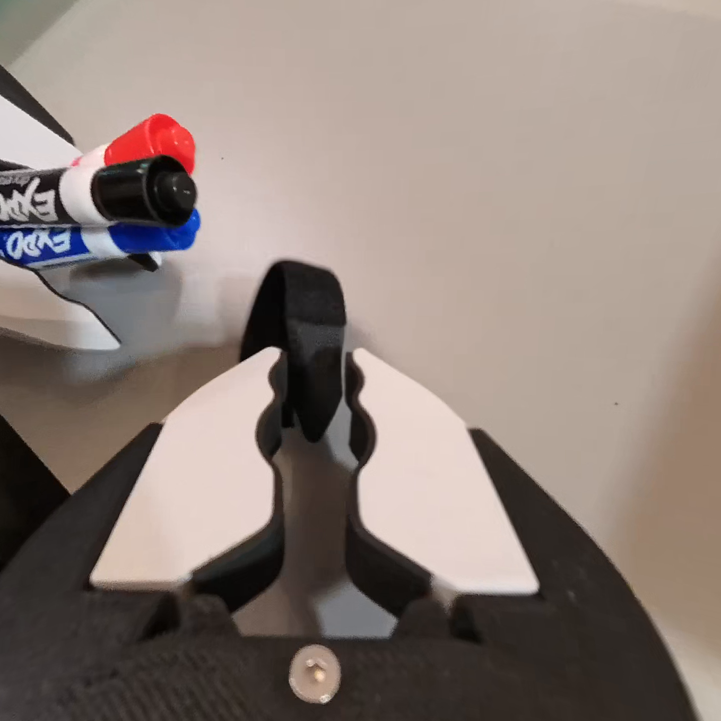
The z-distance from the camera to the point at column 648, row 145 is 0.181 m.
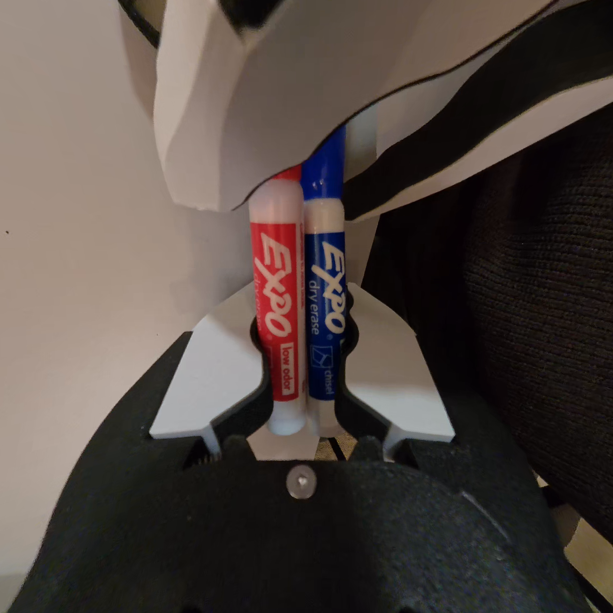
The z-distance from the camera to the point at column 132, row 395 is 0.071 m.
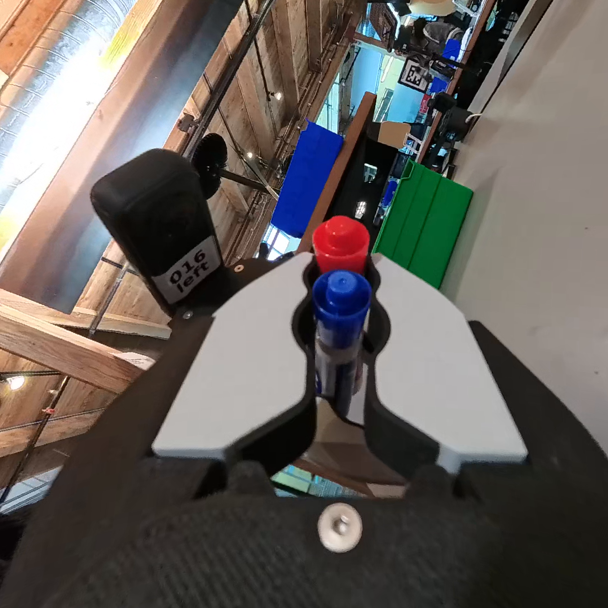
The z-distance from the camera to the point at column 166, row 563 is 0.052 m.
